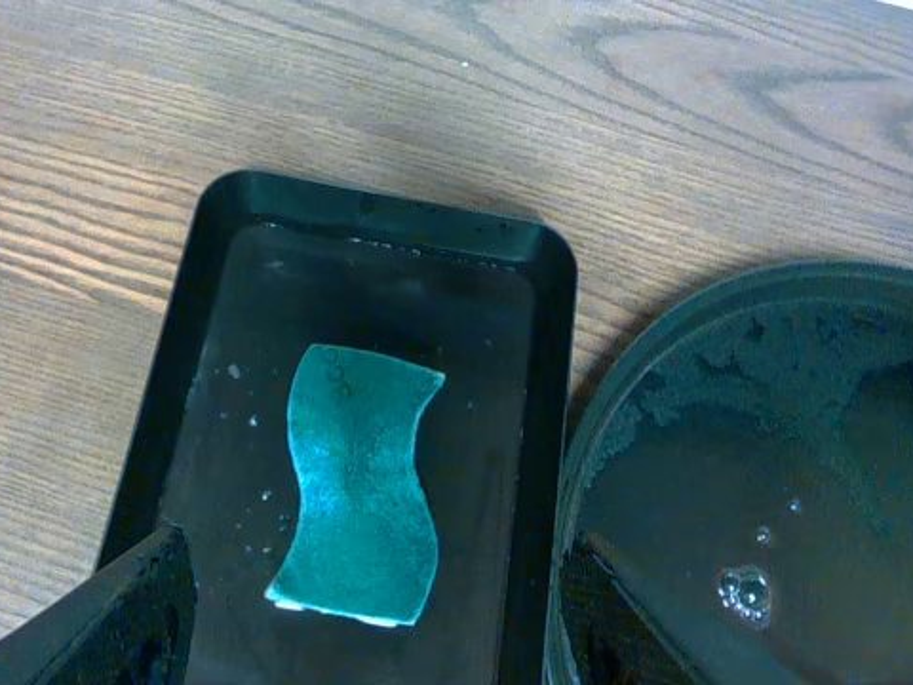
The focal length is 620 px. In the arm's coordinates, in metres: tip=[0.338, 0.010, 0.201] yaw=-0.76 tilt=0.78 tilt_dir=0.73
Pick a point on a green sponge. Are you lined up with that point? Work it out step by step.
Green sponge: pixel (360, 567)
Spot straight below the gripper: (340, 551)
Error right in the image ≈ 0.008 m
Error up in the image ≈ -0.007 m
Image right, in the arm's axes = (cos(yaw), sin(yaw)) = (cos(-0.76), sin(-0.76)) = (0.725, -0.689)
Image up, in the arm's axes = (-sin(yaw), cos(yaw)) = (0.689, 0.725)
Move = error right · image right + error up · image up = 0.008 · (0.725, -0.689) + (-0.007) · (0.689, 0.725) = (0.001, -0.011) m
Goal = tip + move = (0.338, 0.010) + (0.001, -0.011) = (0.339, -0.001) m
Distance to move = √(0.001² + (-0.011)²) = 0.011 m
Lined up (within 0.02 m)? 0.011 < 0.02, so yes
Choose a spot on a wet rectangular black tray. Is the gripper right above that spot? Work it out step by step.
Wet rectangular black tray: pixel (432, 284)
Spot straight below the gripper: (340, 551)
Error right in the image ≈ 0.045 m
Error up in the image ≈ 0.137 m
Image right, in the arm's axes = (cos(yaw), sin(yaw)) = (cos(-0.76), sin(-0.76)) = (0.725, -0.689)
Image up, in the arm's axes = (-sin(yaw), cos(yaw)) = (0.689, 0.725)
Move = error right · image right + error up · image up = 0.045 · (0.725, -0.689) + 0.137 · (0.689, 0.725) = (0.127, 0.068) m
Goal = tip + move = (0.338, 0.010) + (0.127, 0.068) = (0.465, 0.078) m
Distance to move = √(0.127² + 0.068²) = 0.144 m
Lined up (within 0.02 m)? 0.144 ≥ 0.02, so no
